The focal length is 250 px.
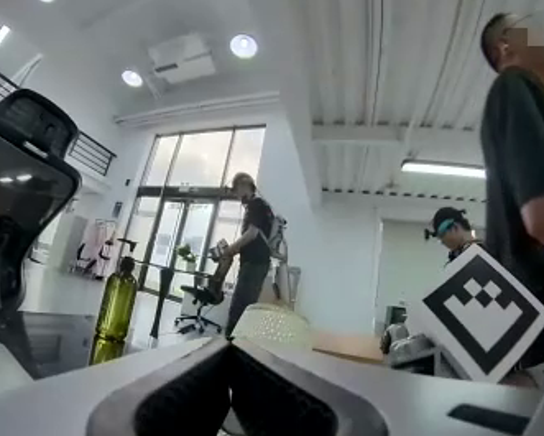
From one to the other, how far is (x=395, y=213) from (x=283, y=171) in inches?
84.06

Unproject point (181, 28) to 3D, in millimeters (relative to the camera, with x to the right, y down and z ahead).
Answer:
(-1518, -3470, 3657)

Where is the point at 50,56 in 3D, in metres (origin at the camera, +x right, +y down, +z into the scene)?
(-4.548, -3.513, 3.416)

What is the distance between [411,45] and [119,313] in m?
2.584

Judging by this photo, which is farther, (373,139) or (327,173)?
(327,173)

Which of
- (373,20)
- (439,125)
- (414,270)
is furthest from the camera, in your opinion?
(414,270)

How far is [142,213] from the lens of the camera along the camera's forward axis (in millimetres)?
5218

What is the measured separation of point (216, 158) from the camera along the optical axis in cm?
526.4

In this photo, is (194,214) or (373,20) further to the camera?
(194,214)

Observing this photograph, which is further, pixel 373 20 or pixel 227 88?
pixel 227 88

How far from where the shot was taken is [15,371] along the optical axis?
157mm

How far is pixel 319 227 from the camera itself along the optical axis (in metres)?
4.339

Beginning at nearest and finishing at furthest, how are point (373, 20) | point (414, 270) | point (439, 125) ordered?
1. point (373, 20)
2. point (439, 125)
3. point (414, 270)

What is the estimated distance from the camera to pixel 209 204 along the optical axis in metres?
4.961

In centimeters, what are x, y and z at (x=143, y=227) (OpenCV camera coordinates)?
(-286.4, 22.8, 508.9)

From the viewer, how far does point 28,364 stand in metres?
0.179

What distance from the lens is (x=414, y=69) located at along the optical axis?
1.972 m

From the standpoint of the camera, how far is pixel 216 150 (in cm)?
533.0

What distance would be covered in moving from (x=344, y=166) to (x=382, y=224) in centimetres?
127.2

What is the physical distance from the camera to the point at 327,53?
202.7 cm

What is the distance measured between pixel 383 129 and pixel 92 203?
249.75 inches

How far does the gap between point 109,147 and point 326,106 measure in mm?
5526

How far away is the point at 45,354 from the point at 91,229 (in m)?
6.153
